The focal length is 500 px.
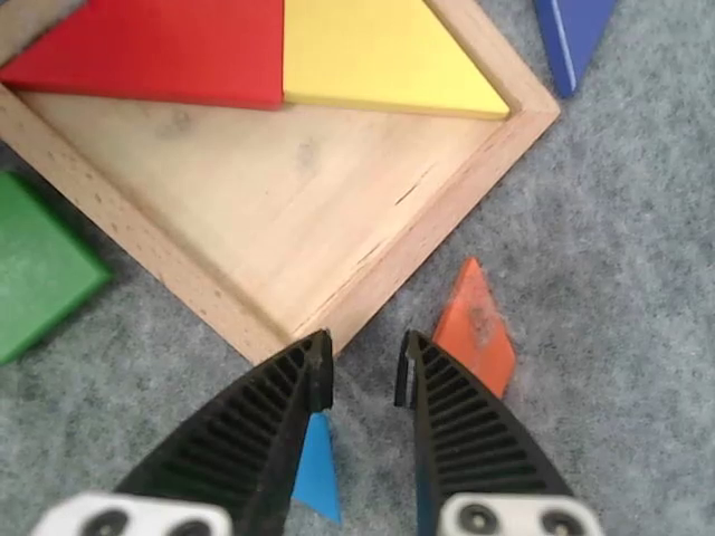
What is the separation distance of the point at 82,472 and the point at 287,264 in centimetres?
8.0

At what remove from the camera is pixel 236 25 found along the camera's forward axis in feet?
0.449

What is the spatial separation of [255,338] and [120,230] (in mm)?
46

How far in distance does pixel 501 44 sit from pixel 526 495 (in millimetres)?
130

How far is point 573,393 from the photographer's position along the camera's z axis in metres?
0.173

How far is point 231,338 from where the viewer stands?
0.140m

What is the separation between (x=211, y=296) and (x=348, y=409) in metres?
0.054

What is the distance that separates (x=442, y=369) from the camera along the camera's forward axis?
118 millimetres

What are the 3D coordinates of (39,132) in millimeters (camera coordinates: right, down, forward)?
(-83, -34, 127)

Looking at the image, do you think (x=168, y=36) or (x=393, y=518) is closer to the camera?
(x=168, y=36)

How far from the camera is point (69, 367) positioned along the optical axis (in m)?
0.138

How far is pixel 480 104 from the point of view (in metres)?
0.153

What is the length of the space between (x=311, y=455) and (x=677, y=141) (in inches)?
6.48

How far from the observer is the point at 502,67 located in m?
0.155

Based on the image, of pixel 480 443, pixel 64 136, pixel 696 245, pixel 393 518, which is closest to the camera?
pixel 480 443

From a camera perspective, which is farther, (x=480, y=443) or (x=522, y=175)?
(x=522, y=175)

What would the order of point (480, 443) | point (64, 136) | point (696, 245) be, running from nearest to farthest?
point (480, 443)
point (64, 136)
point (696, 245)

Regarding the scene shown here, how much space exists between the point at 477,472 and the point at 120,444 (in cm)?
10.5

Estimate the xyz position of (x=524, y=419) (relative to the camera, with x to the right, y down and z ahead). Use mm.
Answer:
(52, 51, 169)

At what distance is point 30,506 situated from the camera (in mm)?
136

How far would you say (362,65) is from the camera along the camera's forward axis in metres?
0.145

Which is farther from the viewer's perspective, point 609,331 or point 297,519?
point 609,331

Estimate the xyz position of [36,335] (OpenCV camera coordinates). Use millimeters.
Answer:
(-85, 17, 128)
